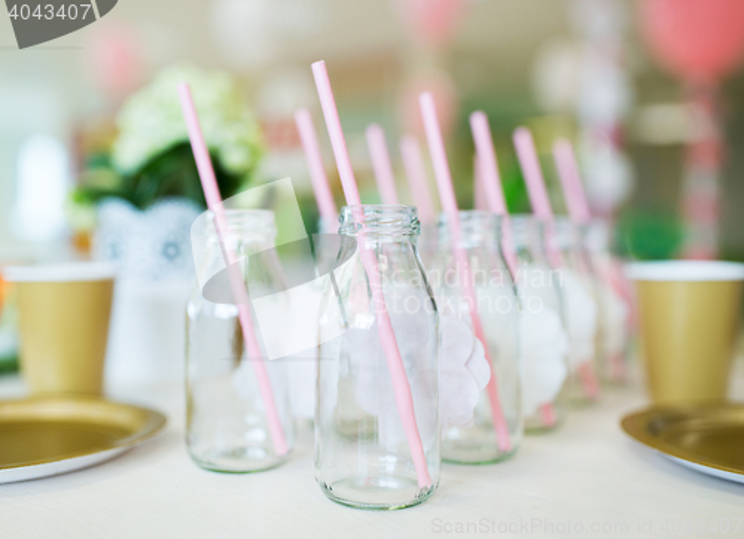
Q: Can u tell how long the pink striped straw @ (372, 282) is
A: about 207 mm
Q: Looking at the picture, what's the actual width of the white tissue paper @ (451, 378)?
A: about 71 mm
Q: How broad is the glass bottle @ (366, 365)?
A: about 58 mm
